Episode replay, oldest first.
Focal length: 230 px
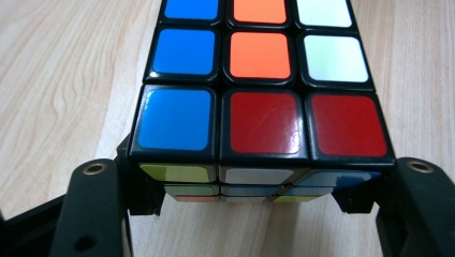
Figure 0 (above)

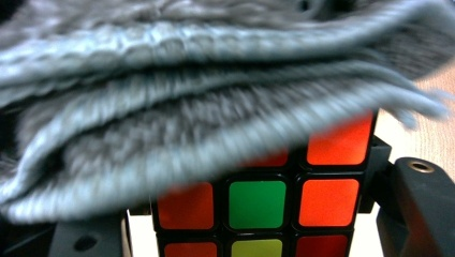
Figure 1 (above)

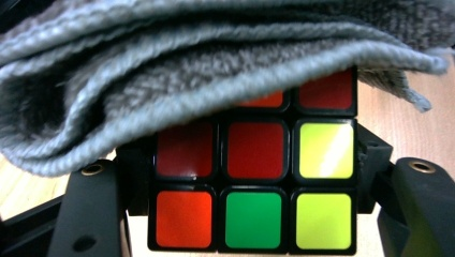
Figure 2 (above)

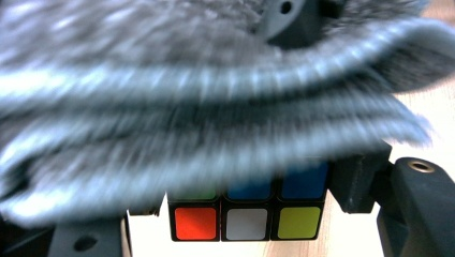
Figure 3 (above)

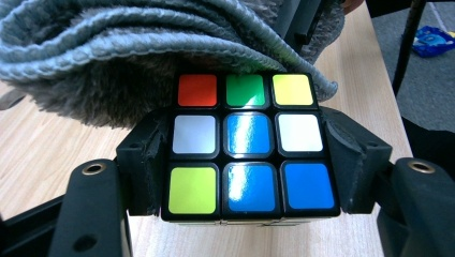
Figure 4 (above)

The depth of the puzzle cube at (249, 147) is 9 centimetres.
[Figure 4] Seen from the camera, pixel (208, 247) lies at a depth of 18 centimetres.
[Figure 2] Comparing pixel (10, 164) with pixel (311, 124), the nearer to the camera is pixel (311, 124).
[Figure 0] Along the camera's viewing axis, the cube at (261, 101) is 6 centimetres out.
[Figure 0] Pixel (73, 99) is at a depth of 15 centimetres.
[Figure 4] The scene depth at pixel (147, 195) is 8 centimetres.
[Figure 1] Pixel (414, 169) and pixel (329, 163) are 3 centimetres apart.
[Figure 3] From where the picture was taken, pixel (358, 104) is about 6 centimetres away.
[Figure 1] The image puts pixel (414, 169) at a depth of 7 centimetres.
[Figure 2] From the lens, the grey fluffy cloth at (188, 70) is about 6 centimetres away.
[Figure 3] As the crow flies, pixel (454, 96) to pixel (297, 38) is 20 centimetres.
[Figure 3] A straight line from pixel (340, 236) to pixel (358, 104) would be 14 centimetres long.
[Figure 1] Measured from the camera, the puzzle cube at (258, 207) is 7 centimetres away.
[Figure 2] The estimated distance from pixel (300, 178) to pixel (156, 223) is 5 centimetres.
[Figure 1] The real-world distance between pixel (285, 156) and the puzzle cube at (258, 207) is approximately 2 centimetres.
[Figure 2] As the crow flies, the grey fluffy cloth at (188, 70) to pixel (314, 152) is 4 centimetres.
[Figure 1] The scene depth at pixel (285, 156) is 7 centimetres.
